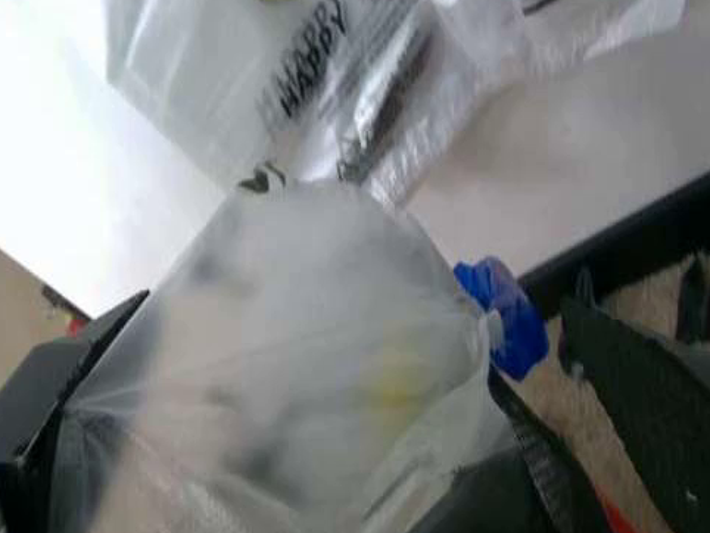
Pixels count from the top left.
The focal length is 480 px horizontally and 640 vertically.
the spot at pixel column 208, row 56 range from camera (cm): 34.8
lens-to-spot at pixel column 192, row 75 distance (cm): 35.2
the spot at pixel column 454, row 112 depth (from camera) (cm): 36.1
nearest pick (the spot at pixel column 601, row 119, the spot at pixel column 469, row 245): spot at pixel column 601, row 119
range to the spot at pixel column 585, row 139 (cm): 38.2
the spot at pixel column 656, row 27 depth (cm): 23.8
